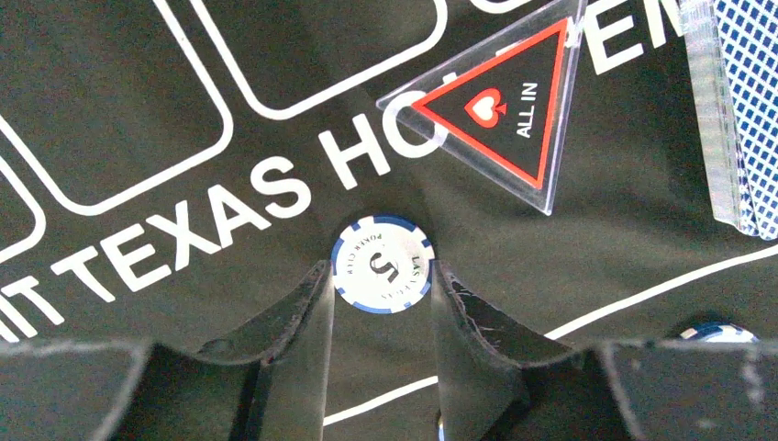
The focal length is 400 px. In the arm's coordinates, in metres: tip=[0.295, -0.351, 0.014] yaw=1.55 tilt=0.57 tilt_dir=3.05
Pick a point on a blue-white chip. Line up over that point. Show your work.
Blue-white chip: at (382, 257)
Where the gripper would land: (385, 266)
Offset right in the picture ≈ -0.001 m
Offset up in the picture ≈ 0.004 m
Picture right, in the arm's axes = (cos(yaw), sin(yaw)) = (cos(1.55), sin(1.55)) = (0.021, 1.000)
Picture up, in the arm's axes = (-sin(yaw), cos(yaw)) = (-1.000, 0.021)
Move = offset right * picture right + offset up * picture up = -0.001 * (0.021, 1.000) + 0.004 * (-1.000, 0.021) = (-0.004, -0.001) m
New position = tip + move = (0.295, -0.351) + (-0.004, -0.001) = (0.291, -0.352) m
Distance to move = sqrt((-0.004)^2 + (-0.001)^2) = 0.004 m
Lined up already (within 0.02 m)? 0.004 < 0.02, so yes
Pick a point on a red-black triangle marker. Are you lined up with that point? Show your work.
Red-black triangle marker: at (495, 106)
Where the gripper would land: (385, 266)
Offset right in the picture ≈ 0.036 m
Offset up in the picture ≈ 0.059 m
Picture right, in the arm's axes = (cos(yaw), sin(yaw)) = (cos(1.55), sin(1.55)) = (0.021, 1.000)
Picture up, in the arm's axes = (-sin(yaw), cos(yaw)) = (-1.000, 0.021)
Move = offset right * picture right + offset up * picture up = 0.036 * (0.021, 1.000) + 0.059 * (-1.000, 0.021) = (-0.058, 0.037) m
New position = tip + move = (0.295, -0.351) + (-0.058, 0.037) = (0.237, -0.314) m
Distance to move = sqrt((-0.058)^2 + 0.037^2) = 0.069 m
Lined up (within 0.02 m)? 0.069 >= 0.02, so no
